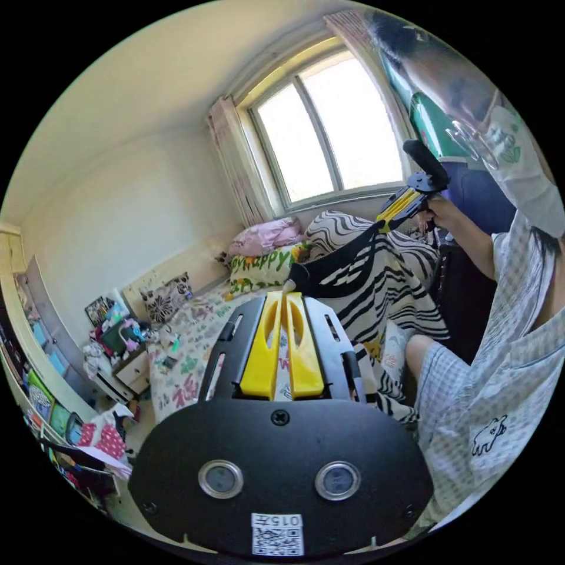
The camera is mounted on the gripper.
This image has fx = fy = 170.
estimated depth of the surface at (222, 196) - 173.6 cm.
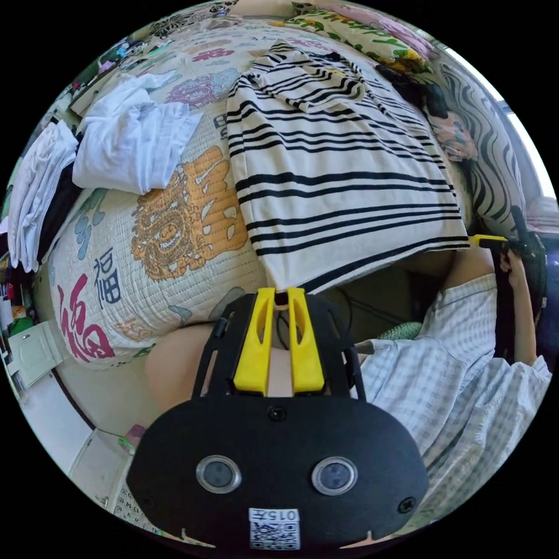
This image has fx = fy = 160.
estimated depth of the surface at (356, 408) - 4.5 cm.
